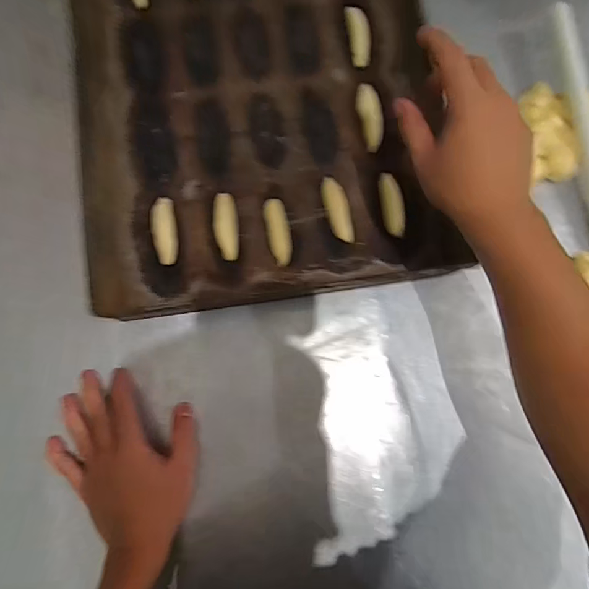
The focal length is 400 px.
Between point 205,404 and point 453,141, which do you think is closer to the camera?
point 453,141

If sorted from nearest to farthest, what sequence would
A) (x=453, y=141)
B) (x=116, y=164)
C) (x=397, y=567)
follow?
1. (x=453, y=141)
2. (x=397, y=567)
3. (x=116, y=164)

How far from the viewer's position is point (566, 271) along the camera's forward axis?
262 millimetres

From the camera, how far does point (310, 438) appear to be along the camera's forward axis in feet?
1.313

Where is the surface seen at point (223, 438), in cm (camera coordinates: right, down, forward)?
(-7.1, 14.3, 39.4)

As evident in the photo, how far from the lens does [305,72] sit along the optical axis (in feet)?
1.509

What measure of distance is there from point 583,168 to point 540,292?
0.272 metres

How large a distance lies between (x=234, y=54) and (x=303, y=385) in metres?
0.386

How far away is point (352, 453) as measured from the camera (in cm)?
39.6

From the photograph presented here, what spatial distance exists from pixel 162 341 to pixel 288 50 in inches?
14.20

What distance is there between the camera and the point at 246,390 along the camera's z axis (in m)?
0.405

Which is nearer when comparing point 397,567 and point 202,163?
point 397,567

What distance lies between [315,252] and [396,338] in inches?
4.87

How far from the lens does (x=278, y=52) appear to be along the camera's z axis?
0.465 metres

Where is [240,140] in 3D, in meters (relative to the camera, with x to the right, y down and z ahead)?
(-0.060, -0.174, 0.450)

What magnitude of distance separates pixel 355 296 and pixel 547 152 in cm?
26.2

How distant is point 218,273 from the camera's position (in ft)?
1.368

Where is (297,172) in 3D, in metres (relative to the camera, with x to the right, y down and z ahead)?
(0.003, -0.137, 0.446)

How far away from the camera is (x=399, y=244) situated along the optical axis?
436mm

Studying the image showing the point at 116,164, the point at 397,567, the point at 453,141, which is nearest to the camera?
the point at 453,141

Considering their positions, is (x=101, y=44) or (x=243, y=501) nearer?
(x=243, y=501)

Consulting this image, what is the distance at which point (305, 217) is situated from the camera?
1.423ft

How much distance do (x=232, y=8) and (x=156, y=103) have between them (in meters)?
0.153
